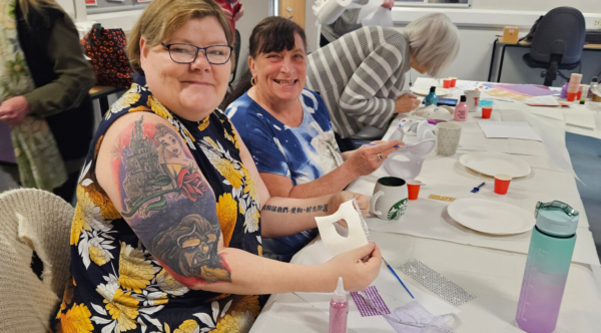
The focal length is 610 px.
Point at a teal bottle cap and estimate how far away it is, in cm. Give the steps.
Position in the image: (556, 218)
Endpoints: (534, 212), (577, 225)
Size in the image = √((577 - 534)² + (225 - 212)²) = 45 px
Actual size ≈ 7.8 cm
Distance = focal length × actual size / size in the image = 610 × 7.8 / 45 = 105.7 cm
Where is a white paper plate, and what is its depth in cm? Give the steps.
Position in the image: (491, 216)
Endpoints: (447, 209), (534, 223)
Size in the image = √((534 - 447)² + (223 - 209)²) = 88 px
Actual size ≈ 22.3 cm
Distance = focal length × actual size / size in the image = 610 × 22.3 / 88 = 154.6 cm
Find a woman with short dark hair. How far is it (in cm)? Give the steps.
Position in the image: (293, 128)
Endpoints: (263, 20), (316, 235)
Size in the image = √((316 - 263)² + (235 - 20)²) = 221 px
Actual size ≈ 62.7 cm
Distance = focal length × actual size / size in the image = 610 × 62.7 / 221 = 173.1 cm
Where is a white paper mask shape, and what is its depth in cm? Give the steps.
Position in the image: (353, 225)
Endpoints: (324, 246), (360, 214)
Size in the image = √((360 - 324)² + (246 - 214)²) = 48 px
Actual size ≈ 9.8 cm
Distance = focal length × actual size / size in the image = 610 × 9.8 / 48 = 124.5 cm
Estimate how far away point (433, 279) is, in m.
1.30
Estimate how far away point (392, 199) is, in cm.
149.6
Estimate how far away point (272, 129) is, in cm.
170.5
